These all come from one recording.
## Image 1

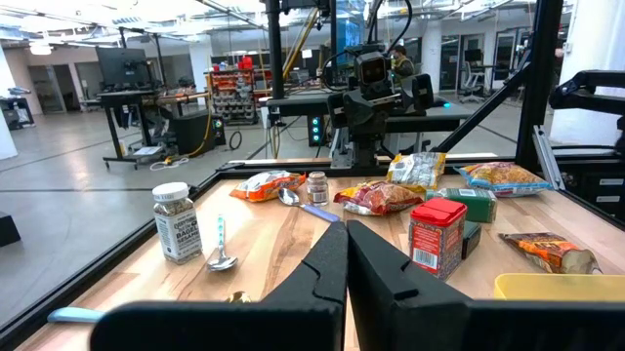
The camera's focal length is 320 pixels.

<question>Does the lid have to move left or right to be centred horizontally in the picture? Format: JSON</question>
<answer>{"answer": "right"}</answer>
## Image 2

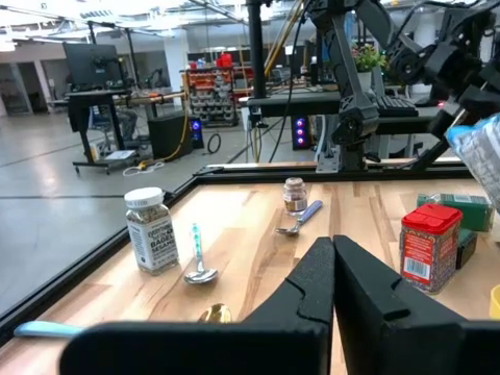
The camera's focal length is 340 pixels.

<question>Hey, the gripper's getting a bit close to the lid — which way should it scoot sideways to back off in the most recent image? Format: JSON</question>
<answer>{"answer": "left"}</answer>
